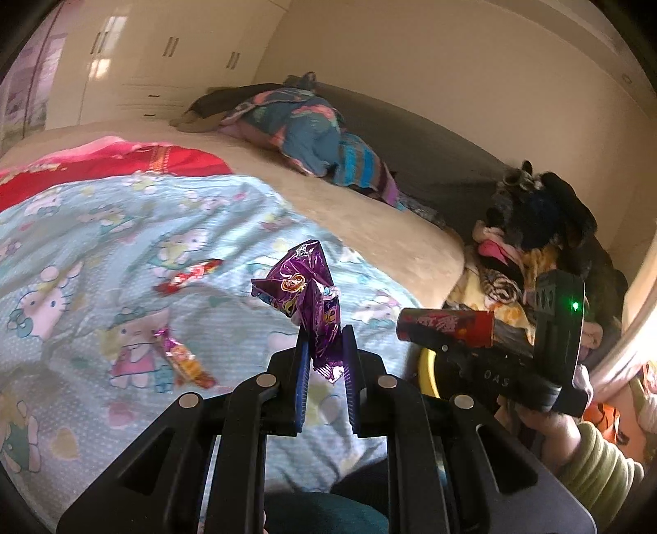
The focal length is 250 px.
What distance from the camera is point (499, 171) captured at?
124.7 cm

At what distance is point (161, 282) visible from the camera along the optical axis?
279 millimetres

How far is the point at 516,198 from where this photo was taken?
0.915 metres

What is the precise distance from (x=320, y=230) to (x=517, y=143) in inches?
68.13

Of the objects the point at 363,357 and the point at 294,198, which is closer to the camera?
the point at 363,357

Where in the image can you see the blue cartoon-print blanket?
(82, 230)

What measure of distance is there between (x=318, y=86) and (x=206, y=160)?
1.796 meters

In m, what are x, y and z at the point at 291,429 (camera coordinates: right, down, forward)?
(-0.010, 0.046, 0.062)

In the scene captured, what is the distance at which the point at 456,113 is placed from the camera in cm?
142.5

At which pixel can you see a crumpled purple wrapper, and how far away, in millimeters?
(306, 288), 117 millimeters

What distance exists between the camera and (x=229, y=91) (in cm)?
120.2

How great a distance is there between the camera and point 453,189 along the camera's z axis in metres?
1.403

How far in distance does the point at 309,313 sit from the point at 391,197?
119.3 centimetres

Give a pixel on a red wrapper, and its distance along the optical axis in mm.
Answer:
(191, 275), 311 mm

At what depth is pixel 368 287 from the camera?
449 millimetres

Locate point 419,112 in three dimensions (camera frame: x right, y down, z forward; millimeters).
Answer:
(716, -1215, 1568)

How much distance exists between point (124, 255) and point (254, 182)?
0.425 meters

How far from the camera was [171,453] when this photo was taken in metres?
0.041

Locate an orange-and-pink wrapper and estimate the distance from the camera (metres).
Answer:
(183, 360), 0.201 metres

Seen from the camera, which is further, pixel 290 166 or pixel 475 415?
pixel 290 166

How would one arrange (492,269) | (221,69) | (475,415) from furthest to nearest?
1. (221,69)
2. (492,269)
3. (475,415)
